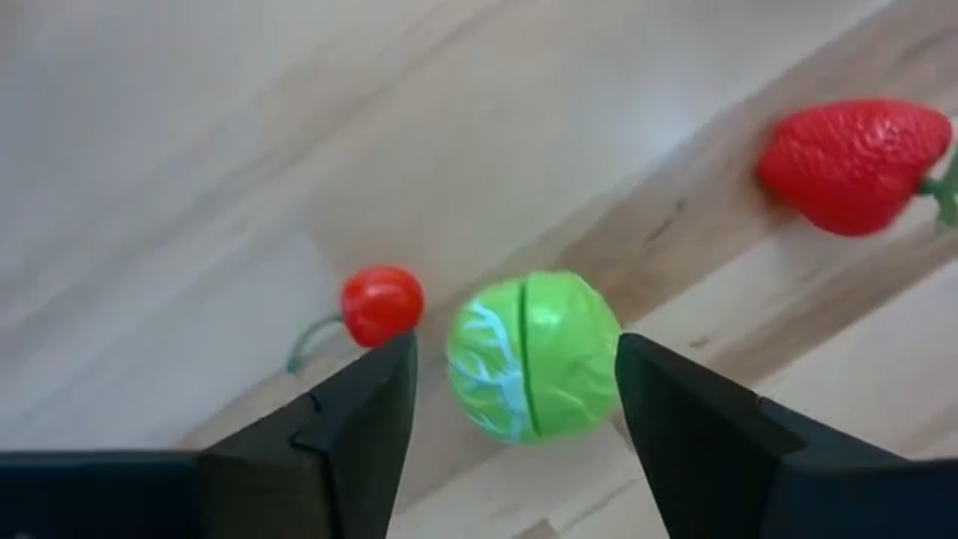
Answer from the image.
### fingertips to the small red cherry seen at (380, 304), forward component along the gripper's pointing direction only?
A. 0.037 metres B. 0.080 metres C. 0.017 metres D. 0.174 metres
A.

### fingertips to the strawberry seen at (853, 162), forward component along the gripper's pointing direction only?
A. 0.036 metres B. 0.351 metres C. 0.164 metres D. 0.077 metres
A.

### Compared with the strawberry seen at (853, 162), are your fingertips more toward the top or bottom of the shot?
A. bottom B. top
A.

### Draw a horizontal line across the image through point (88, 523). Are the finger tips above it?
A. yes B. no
A.

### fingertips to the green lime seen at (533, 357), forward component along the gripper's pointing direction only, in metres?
0.019 metres

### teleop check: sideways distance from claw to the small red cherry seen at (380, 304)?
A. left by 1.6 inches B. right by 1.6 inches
A.

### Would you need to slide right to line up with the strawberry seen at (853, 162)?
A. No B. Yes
B.

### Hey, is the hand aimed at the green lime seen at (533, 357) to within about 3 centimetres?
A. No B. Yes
B.

